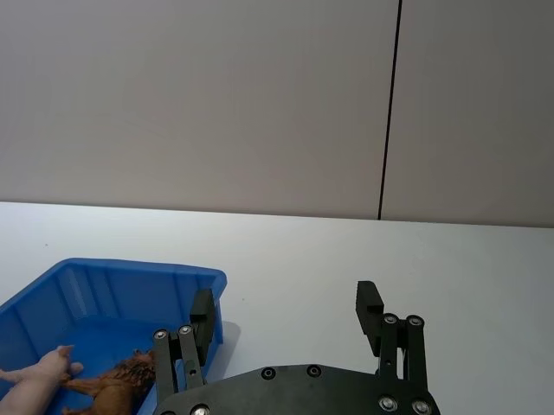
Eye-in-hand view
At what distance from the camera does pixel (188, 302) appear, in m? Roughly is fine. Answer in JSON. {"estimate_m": 0.33}
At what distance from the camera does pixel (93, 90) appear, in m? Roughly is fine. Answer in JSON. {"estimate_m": 0.55}
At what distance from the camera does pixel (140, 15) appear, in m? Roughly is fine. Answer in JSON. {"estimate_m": 0.49}
